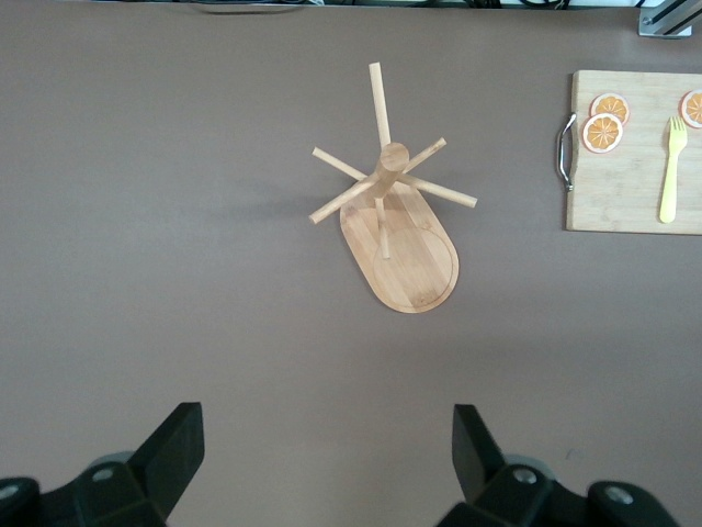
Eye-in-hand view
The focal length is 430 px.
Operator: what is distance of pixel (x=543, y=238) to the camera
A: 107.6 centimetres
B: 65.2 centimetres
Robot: B
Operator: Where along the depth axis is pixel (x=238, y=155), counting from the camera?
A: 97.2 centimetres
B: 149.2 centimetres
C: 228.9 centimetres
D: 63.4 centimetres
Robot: D
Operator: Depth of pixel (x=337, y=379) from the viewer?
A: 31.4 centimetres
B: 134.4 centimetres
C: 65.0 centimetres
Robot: C
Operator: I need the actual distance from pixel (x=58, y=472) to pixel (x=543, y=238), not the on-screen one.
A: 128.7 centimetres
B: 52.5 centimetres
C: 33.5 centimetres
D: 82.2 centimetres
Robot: D
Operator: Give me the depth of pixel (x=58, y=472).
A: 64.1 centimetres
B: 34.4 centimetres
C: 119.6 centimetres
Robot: A
